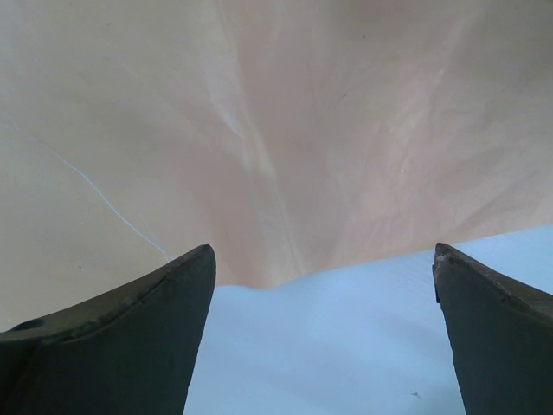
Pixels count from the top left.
> How far does the camera sit from the paper at [316, 133]? Reply in plain English.
I'd estimate 8.5 inches.
> How far apart sideways are the gripper tips and the paper at [316, 133], and in what direction? Reply in plain English.
Probably 0.2 inches to the left.
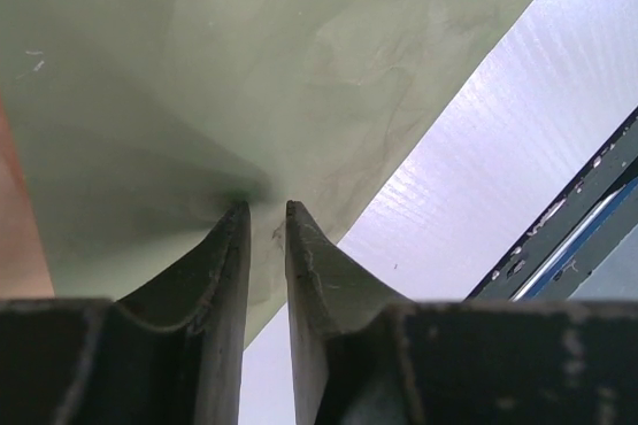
> How far does the camera sit from the paper at [241, 29]? Reply in plain English.
I'd estimate 4.7 inches.
> How far apart sideways are the gripper tips and the paper at [241, 29], and in what direction? Reply in plain English.
Probably 0.2 inches to the left.
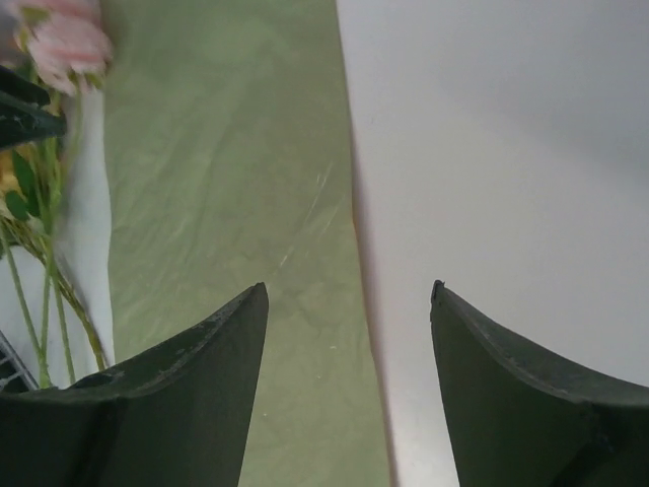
> How far does the camera sit from the pink bloom at [69, 48]? Reply in plain English.
I'd estimate 16.7 inches.
> How far apart sideways are the gripper tips and the pink bloom at [69, 48], and in what direction? Reply in plain English.
Probably 10.8 inches to the left.
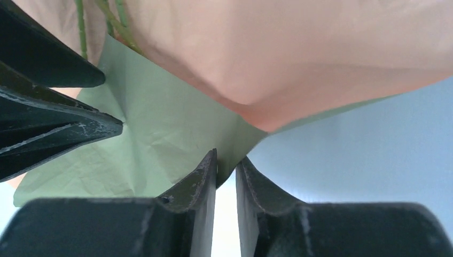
> How far does the camera sit from the paper at [180, 124]? Reply in plain English.
I'd estimate 6.7 inches.
> How far apart sideways are the gripper tips and the paper at [180, 124], and in what direction? Reply in plain English.
Probably 1.3 inches to the left.
